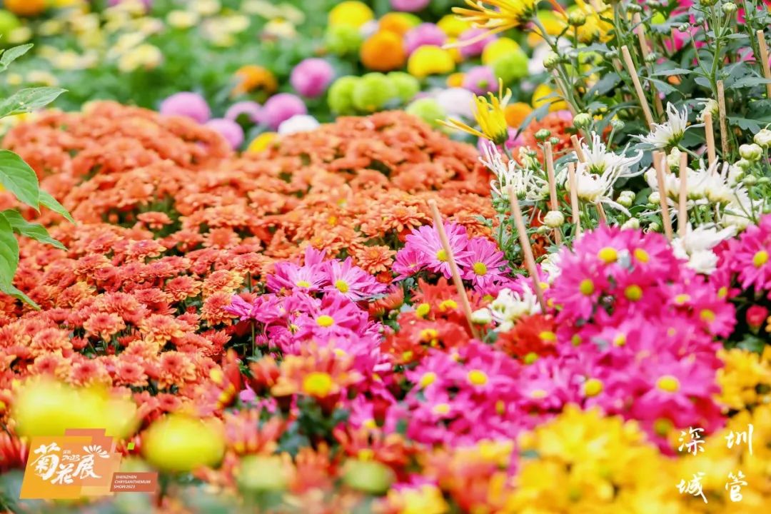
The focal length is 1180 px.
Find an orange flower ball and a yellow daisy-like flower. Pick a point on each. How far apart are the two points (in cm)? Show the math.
Orange flower ball: pixel (383, 51), depth ≈ 225.0 cm
Yellow daisy-like flower: pixel (487, 117), depth ≈ 120.0 cm
Difference in the image plane ≈ 27.2 cm
Depth difference = 225.0 - 120.0 = 105.0 cm
Straight-line distance = √(difference in the image plane² + depth difference²) = √(27.2² + 105.0²) = 108.5 cm
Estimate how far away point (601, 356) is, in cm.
92.9
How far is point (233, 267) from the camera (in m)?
1.271
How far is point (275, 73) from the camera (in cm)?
235.2
